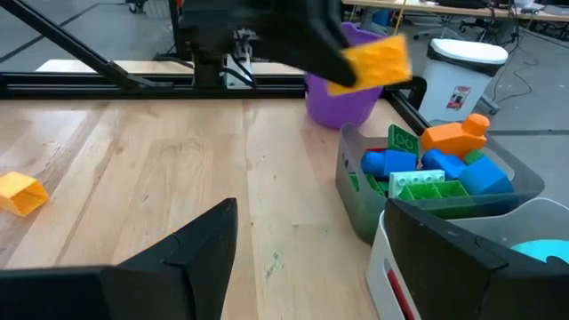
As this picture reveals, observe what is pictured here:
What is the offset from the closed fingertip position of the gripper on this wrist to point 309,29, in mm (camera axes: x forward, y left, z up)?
(98, -7, 113)

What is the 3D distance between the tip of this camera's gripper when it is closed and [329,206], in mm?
254

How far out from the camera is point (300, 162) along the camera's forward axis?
1.378 ft

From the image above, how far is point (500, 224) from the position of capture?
0.29 meters

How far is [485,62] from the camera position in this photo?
66.68 inches

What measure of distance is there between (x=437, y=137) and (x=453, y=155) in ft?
0.09

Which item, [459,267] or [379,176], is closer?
[459,267]

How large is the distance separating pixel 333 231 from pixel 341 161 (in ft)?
0.28

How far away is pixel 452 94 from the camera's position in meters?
1.84

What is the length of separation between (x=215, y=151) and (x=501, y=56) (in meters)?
2.02

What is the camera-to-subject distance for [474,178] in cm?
29.7

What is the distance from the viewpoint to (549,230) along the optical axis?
0.28m

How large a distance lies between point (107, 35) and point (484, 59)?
330.8 cm

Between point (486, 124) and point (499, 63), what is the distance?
1788 millimetres

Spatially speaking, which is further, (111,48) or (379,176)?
(111,48)

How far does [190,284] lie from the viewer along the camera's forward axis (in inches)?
2.58

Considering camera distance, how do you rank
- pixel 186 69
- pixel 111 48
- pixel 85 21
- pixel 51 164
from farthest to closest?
1. pixel 85 21
2. pixel 111 48
3. pixel 186 69
4. pixel 51 164

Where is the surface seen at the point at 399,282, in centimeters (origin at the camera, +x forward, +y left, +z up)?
(21.4, -8.5, -9.0)

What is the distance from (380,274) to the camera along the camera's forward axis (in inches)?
9.77

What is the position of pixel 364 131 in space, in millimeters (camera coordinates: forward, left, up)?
(498, -135, 53)

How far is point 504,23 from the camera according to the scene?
2.14 metres

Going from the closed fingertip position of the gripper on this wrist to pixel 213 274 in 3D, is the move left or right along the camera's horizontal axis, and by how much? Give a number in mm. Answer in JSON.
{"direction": "left", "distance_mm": 30}

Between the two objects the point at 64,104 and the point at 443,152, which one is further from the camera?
the point at 64,104

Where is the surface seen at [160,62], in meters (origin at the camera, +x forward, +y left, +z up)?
(0.644, 0.280, 0.222)

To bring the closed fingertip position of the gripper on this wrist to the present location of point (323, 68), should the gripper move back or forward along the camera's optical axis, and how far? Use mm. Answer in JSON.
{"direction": "forward", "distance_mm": 112}

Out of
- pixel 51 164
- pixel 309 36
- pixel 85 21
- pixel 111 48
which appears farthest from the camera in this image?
pixel 85 21

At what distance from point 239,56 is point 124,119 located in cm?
26.0
